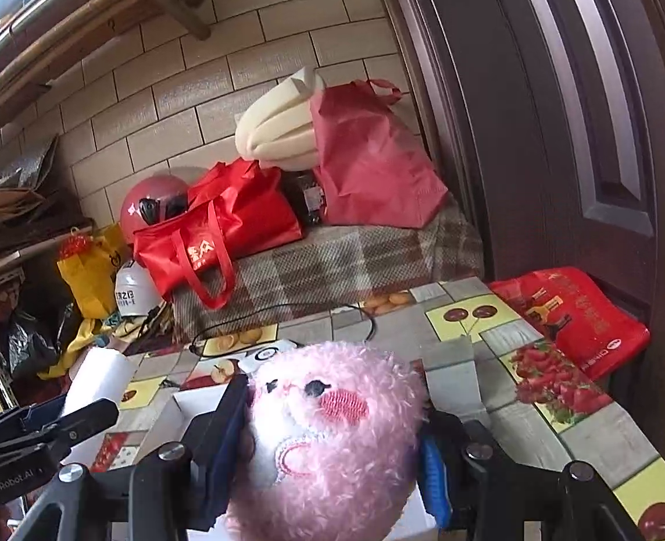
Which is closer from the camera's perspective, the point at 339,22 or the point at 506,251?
the point at 506,251

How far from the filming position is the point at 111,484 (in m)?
0.06

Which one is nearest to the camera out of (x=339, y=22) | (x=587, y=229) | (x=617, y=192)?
(x=617, y=192)

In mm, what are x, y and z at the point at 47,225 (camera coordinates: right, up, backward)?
(-878, 152, -848)

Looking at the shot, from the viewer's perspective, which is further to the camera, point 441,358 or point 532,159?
point 532,159

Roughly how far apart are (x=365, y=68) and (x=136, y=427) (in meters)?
1.08

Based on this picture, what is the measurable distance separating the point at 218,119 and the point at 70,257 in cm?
60.8

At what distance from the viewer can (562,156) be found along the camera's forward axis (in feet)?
2.00

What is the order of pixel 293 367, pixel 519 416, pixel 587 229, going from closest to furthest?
1. pixel 293 367
2. pixel 519 416
3. pixel 587 229

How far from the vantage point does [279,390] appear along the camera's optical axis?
0.10m

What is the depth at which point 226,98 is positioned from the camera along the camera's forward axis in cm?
99.1

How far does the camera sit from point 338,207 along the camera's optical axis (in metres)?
0.77

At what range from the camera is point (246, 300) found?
31.60 inches

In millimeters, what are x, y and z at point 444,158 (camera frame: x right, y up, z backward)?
(271, 273, -813)

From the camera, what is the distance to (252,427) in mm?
92

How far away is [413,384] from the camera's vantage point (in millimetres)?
101

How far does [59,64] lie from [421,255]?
1.31 m

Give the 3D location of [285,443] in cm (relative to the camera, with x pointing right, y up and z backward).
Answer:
(-1.2, -4.5, -8.6)

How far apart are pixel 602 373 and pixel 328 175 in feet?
2.09

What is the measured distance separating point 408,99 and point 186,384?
0.92m

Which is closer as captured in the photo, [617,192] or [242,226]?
[617,192]

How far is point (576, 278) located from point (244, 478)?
761 mm

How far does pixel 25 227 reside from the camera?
0.76m
